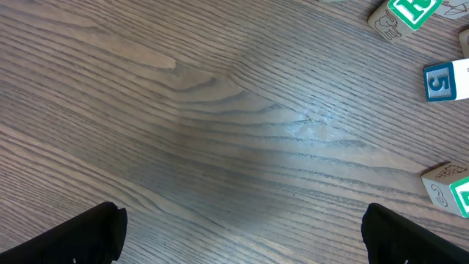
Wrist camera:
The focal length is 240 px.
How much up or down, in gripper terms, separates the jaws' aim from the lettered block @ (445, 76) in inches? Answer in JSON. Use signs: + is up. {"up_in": 1.2}
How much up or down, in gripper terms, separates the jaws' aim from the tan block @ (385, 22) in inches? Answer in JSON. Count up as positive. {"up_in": 2.7}
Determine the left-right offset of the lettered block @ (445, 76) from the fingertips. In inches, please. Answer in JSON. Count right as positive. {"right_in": 6.5}
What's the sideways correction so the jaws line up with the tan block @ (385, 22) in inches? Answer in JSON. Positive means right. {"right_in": 4.8}
